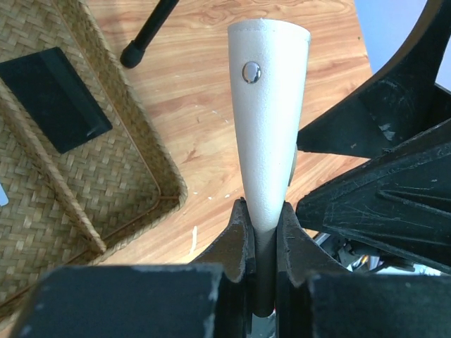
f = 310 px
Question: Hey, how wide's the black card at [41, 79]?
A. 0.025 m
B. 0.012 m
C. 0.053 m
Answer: C.

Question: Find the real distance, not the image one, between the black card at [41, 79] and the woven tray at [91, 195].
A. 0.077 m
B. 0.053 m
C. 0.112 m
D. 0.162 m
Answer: C.

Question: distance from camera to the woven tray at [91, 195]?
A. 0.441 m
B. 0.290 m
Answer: B.

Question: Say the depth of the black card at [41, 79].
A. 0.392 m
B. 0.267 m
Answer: B.

